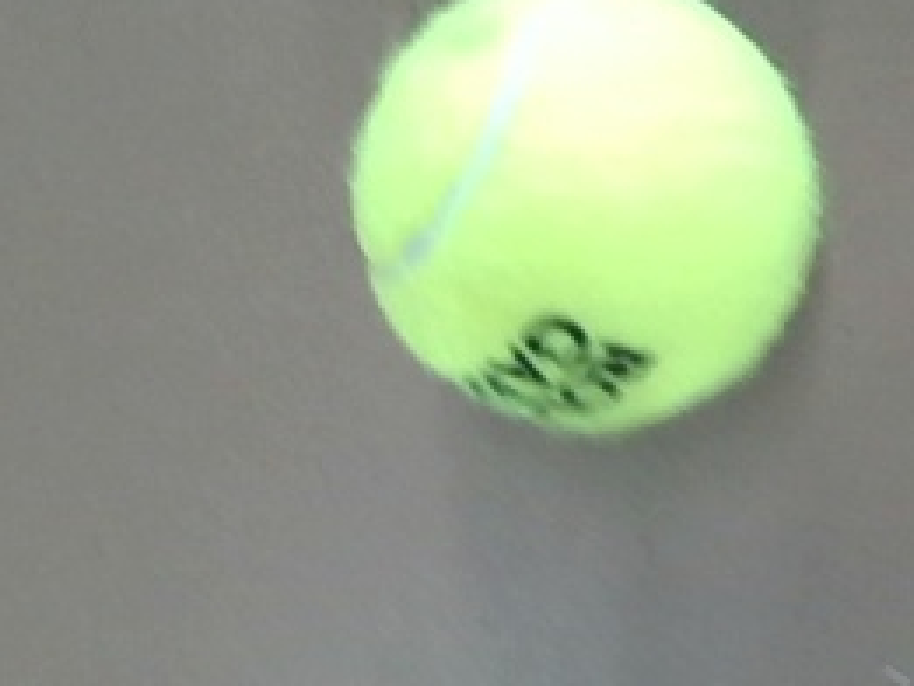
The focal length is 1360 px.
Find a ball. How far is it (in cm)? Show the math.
Pixel: (586, 201)
Edges: (370, 108), (803, 288)
Size in pixels = sqrt((803 - 370)**2 + (288 - 108)**2) = 469 px
Real size ~ 6.5 cm
Depth = focal length * real size / size in pixels = 1360 * 6.5 / 469 = 18.8 cm
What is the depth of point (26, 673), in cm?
25.3
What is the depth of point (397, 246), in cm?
18.5
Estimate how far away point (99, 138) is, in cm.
23.2
